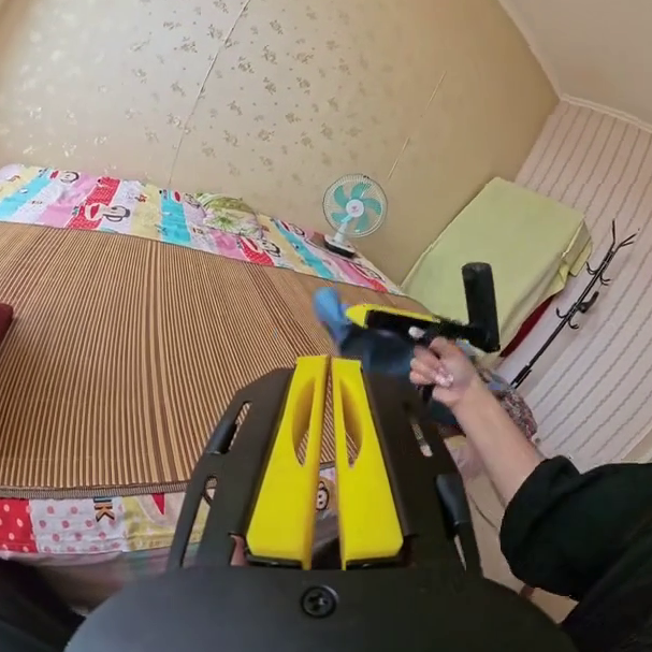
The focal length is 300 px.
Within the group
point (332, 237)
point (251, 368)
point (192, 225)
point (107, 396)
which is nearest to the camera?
point (107, 396)

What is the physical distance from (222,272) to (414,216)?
5.141 feet

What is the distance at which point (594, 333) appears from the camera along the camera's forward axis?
1588 millimetres

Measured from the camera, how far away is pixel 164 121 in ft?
3.532

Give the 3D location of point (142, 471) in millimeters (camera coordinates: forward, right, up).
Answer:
(280, -211, -157)

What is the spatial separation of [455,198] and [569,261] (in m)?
0.911

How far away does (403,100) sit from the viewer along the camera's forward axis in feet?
4.727

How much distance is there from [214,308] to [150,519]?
0.454 metres

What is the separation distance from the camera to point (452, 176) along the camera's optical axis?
1.879 meters

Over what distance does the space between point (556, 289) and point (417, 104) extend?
1468 millimetres

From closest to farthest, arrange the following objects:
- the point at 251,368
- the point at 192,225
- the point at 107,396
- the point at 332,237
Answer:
the point at 107,396 < the point at 251,368 < the point at 192,225 < the point at 332,237

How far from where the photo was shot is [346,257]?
1.508 meters

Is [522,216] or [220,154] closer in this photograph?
[220,154]

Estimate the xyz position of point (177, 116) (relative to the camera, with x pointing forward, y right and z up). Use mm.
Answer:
(1088, -648, 943)

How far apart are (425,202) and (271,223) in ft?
3.634

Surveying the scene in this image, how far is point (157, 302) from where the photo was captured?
55.3 centimetres

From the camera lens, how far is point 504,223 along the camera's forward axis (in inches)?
72.08

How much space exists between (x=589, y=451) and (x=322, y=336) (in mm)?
2162

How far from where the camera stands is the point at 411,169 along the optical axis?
173.2 cm

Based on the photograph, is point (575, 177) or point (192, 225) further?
point (575, 177)

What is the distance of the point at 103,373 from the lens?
0.359 m

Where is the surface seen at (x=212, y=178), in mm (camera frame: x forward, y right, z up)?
(1320, -539, 712)

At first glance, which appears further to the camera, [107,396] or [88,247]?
[88,247]
